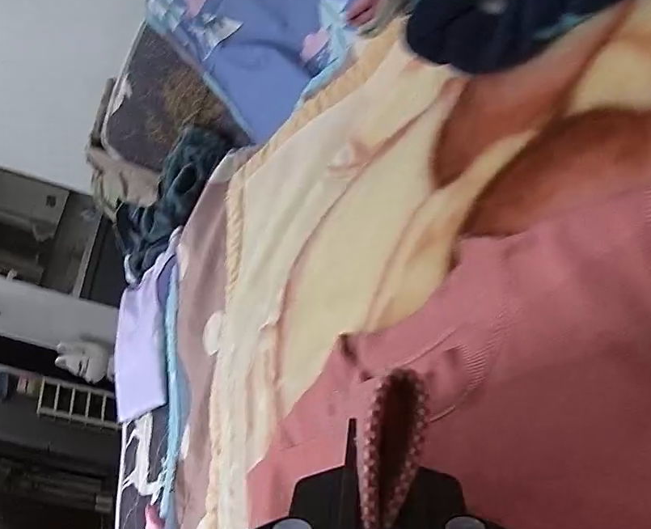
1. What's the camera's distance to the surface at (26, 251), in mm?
Depth: 3545 mm.
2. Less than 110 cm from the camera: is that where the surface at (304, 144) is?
Yes
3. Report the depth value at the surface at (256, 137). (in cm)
Estimated at 102 cm.
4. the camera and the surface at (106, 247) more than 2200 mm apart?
Yes
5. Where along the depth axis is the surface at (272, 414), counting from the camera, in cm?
42 cm or so.
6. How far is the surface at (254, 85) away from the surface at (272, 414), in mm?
roughly 799 mm
